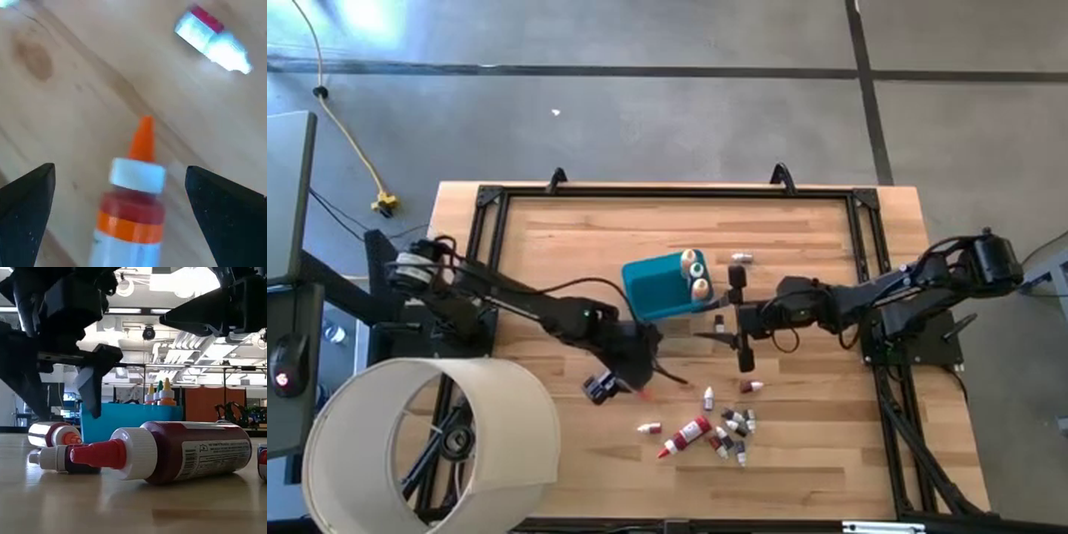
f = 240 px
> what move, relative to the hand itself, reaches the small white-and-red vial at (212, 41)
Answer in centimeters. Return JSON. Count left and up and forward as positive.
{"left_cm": -5, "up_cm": 6, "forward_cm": 5}
